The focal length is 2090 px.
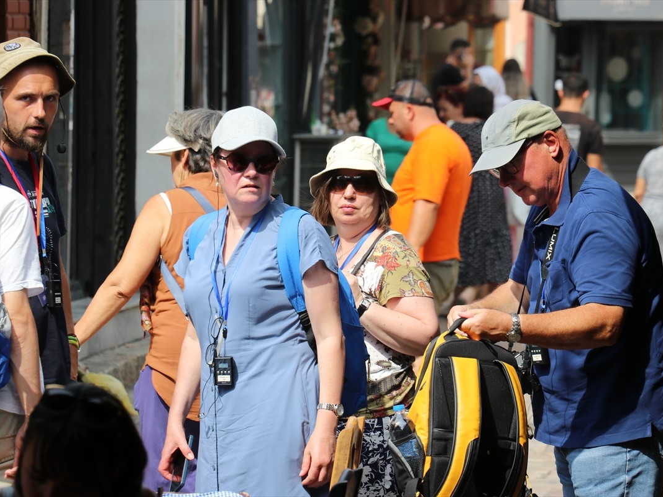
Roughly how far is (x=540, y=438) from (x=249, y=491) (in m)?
1.07

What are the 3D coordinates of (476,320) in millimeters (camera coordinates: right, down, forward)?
(428, 211, 6160)

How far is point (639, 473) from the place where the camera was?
6.51 metres

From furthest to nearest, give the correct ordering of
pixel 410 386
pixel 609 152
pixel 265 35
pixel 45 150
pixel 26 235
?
pixel 609 152, pixel 265 35, pixel 45 150, pixel 410 386, pixel 26 235

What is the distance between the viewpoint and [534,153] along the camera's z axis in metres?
6.56

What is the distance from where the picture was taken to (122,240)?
16063 millimetres

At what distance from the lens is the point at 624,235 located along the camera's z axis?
623 centimetres

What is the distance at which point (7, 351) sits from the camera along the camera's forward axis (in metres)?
6.13

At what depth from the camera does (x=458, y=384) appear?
20.7ft

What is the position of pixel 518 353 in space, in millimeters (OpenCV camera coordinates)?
(621, 348, 6953)

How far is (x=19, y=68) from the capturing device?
7680mm

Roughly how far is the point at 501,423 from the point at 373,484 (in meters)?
0.95

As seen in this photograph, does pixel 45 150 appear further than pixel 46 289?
Yes

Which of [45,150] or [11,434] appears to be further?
[45,150]

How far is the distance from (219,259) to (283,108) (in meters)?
16.1

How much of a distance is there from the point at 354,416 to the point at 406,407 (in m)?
0.87

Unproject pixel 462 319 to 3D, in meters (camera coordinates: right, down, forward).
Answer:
(0.39, 0.21, 6.29)

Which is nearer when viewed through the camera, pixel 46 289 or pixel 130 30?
pixel 46 289

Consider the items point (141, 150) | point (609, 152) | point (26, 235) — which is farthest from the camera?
point (609, 152)

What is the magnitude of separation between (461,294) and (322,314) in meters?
11.7

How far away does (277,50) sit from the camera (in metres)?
22.5

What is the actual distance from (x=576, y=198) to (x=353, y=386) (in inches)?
36.1

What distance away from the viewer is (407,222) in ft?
43.8
